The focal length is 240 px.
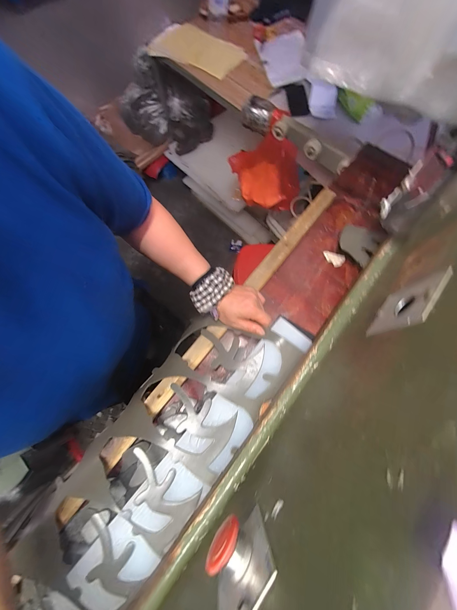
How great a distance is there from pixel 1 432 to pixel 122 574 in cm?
28.0

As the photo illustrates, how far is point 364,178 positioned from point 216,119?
4.103 ft

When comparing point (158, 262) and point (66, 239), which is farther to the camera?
point (158, 262)

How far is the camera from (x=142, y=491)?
0.358 metres

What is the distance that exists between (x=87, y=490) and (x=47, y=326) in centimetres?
30.7

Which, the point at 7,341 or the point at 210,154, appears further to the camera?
the point at 210,154

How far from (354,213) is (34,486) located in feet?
4.107

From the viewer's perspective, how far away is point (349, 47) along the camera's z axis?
1.188 feet

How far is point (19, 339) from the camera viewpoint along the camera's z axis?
0.686ft

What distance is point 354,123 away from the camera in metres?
0.901

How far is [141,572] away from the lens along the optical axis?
0.330 meters

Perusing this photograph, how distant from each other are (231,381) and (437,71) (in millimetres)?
564

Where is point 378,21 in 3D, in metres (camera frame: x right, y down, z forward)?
(0.209, -0.395, 0.336)

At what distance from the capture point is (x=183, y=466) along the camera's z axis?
1.209ft

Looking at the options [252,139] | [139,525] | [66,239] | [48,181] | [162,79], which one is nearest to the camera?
[48,181]

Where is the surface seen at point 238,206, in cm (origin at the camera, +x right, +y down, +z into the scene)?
(5.3, -53.5, 131.1)

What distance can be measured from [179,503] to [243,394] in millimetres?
178

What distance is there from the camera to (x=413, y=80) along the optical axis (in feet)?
1.224

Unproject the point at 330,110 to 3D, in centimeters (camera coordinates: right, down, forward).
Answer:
(37.3, -71.1, 88.0)

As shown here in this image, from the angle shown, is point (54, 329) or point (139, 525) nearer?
point (54, 329)

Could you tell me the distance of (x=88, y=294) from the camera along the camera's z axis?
24.1cm

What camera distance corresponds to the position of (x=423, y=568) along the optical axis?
91mm

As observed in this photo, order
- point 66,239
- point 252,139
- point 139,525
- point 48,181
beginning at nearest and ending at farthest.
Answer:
point 48,181
point 66,239
point 139,525
point 252,139
